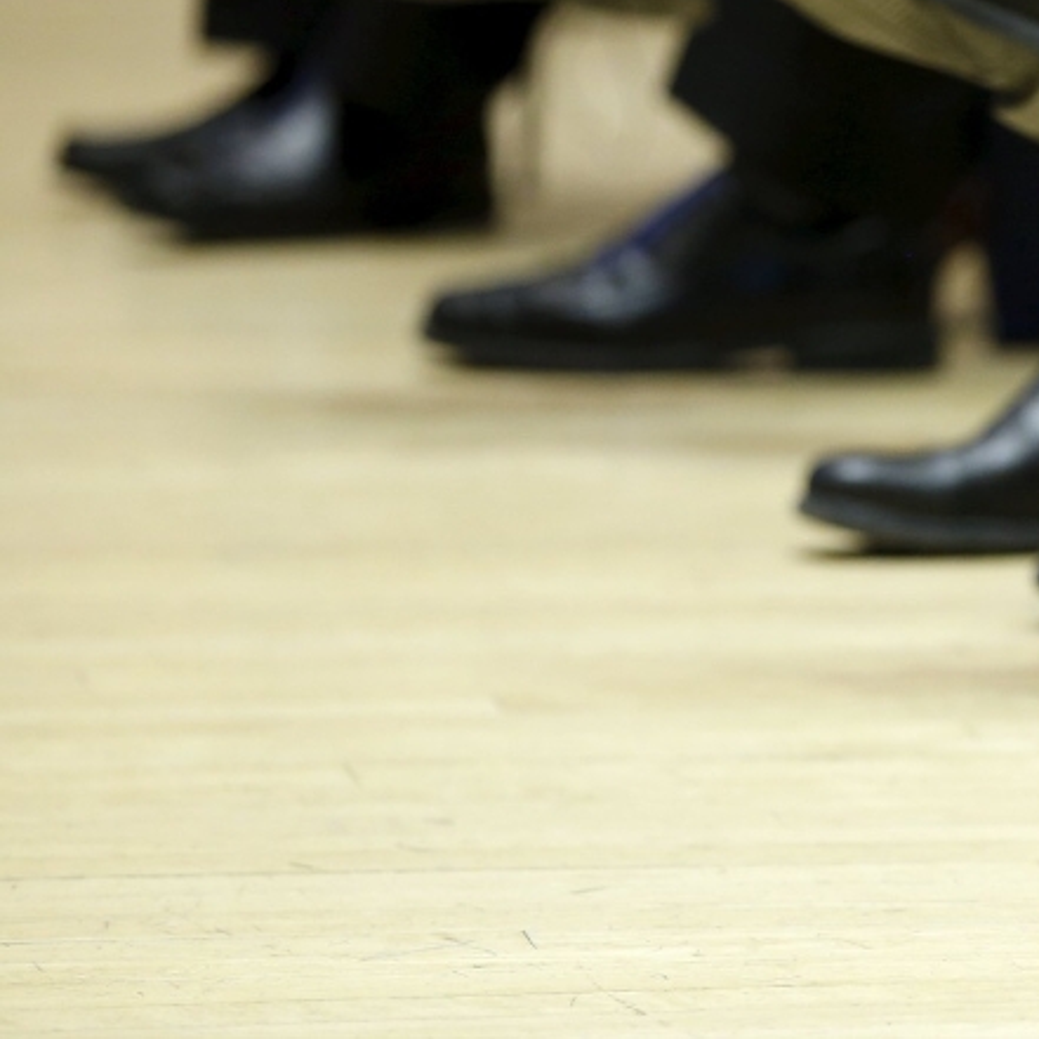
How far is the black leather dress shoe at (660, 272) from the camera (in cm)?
792.8
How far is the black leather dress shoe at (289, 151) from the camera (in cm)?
843.8
